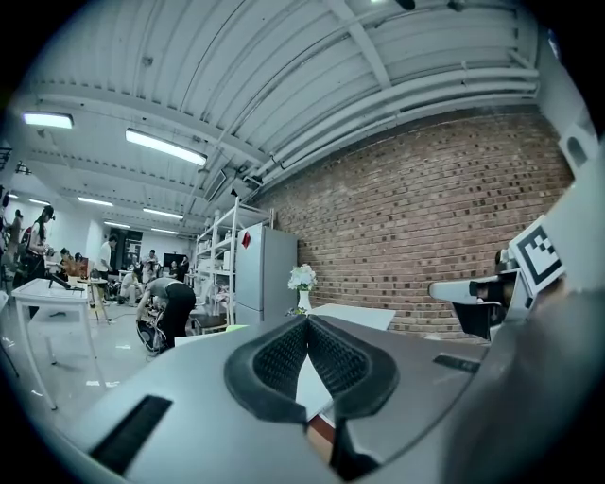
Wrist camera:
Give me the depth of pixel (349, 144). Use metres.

1.502 metres

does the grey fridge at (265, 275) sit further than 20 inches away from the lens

yes

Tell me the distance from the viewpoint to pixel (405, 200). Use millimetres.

1074 millimetres

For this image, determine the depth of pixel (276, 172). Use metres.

1.973 metres

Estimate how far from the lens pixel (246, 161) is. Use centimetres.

221.7 centimetres

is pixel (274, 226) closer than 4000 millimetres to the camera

yes

